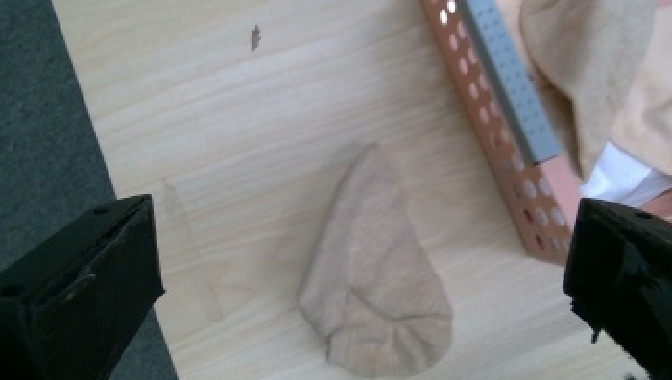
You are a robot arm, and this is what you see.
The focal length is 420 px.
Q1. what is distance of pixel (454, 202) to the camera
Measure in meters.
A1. 0.251 m

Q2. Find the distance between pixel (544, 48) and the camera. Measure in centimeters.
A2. 24.6 cm

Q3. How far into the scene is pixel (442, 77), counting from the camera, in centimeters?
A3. 25.7 cm

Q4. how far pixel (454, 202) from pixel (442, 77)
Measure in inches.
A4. 3.0 in

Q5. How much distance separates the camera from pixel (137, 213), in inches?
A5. 3.2 in

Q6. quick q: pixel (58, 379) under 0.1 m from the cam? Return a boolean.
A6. true

